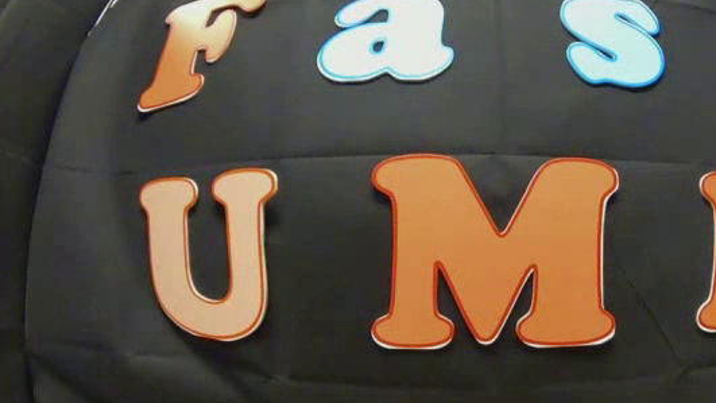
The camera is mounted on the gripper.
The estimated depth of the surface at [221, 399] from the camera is 68.6 cm.
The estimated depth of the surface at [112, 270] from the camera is 78.6 cm.
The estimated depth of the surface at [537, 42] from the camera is 66.1 cm.
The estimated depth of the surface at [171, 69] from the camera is 86.9 cm.
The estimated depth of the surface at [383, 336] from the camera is 60.0 cm.
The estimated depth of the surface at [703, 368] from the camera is 48.8 cm.
